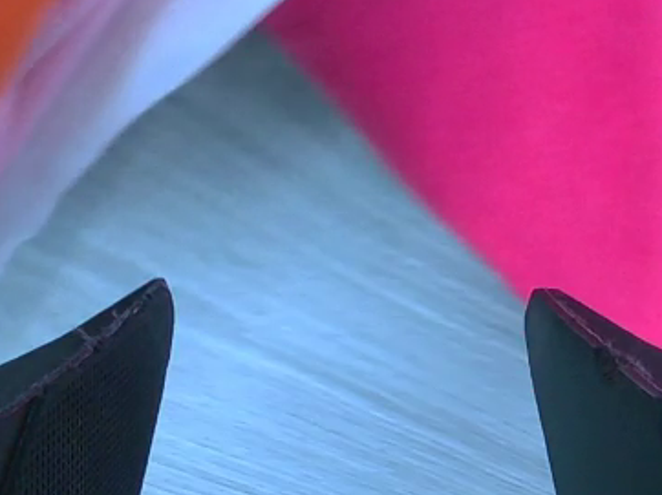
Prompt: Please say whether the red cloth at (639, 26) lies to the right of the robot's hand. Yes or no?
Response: yes

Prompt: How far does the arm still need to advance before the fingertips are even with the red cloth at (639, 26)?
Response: 4.0 inches

